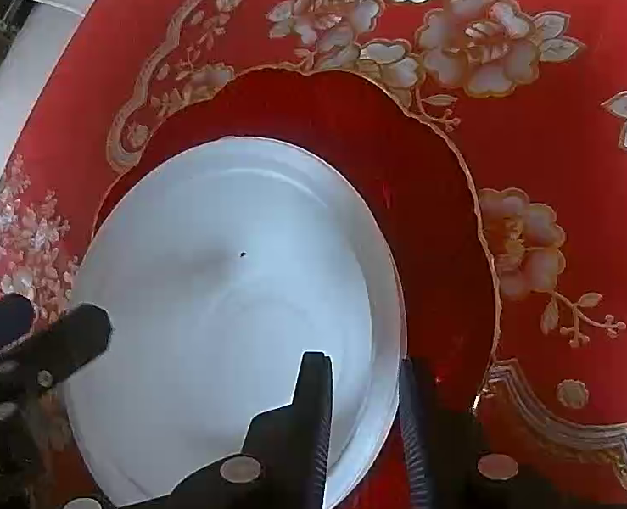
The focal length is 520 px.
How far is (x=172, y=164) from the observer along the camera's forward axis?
0.670 ft

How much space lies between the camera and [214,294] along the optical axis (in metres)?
0.217

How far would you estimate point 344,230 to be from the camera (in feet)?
0.542

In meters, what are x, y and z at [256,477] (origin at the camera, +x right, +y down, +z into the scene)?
(-0.009, 0.035, 0.078)

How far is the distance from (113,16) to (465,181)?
1.267 feet

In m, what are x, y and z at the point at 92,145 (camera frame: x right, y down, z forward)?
(-0.167, -0.080, 0.361)

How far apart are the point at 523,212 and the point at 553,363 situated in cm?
5.9

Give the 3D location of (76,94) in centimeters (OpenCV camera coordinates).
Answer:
(-20.5, -13.3, 39.9)

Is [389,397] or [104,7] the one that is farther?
[104,7]

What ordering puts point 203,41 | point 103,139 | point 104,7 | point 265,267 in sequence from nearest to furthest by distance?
point 265,267 < point 203,41 < point 103,139 < point 104,7

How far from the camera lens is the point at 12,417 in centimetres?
10.7

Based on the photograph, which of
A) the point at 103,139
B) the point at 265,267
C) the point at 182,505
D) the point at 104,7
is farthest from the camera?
the point at 104,7

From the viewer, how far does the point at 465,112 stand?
21.1 centimetres

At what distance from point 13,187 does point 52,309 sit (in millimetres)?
159

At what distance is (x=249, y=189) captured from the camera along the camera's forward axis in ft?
0.649

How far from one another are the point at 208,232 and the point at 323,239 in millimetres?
54

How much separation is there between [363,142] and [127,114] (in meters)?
0.233

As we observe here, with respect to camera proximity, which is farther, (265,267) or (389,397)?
(265,267)

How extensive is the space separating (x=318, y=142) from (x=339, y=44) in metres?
0.098

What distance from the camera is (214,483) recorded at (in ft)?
0.254

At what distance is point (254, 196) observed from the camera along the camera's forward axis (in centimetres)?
19.9

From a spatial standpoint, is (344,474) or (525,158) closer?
(344,474)

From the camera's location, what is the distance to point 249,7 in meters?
0.303
